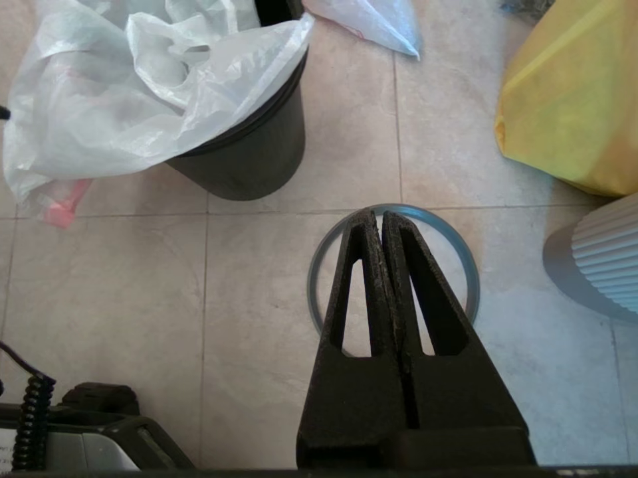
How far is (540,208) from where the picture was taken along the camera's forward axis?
63.1 centimetres

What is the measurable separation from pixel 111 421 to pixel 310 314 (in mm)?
292

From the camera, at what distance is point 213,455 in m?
0.60

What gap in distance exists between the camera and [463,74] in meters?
0.67

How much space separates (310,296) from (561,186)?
0.42 metres

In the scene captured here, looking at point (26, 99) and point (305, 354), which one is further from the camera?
point (305, 354)

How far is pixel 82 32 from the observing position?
0.44m

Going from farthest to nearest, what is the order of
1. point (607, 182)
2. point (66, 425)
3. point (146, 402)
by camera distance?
1. point (146, 402)
2. point (607, 182)
3. point (66, 425)

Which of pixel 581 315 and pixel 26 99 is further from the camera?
pixel 581 315

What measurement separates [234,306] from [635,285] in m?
0.52

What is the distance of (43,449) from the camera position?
0.38 metres

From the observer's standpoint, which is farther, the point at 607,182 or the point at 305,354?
the point at 305,354

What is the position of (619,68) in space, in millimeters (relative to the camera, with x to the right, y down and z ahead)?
(329, -187, 443)

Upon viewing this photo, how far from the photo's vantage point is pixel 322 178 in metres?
0.67

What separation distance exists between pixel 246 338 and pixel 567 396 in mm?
468

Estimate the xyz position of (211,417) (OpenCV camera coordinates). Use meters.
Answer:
(-0.151, 0.253, 0.612)

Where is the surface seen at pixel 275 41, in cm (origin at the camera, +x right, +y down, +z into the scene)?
(-3.9, -18.1, 39.4)

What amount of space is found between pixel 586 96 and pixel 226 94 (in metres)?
0.42

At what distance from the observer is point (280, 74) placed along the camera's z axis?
1.306ft

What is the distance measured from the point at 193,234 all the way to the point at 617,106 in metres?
0.59

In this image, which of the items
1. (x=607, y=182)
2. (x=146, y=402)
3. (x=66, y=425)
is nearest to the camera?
(x=66, y=425)

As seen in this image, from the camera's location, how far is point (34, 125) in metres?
0.43

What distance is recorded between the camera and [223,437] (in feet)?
1.99
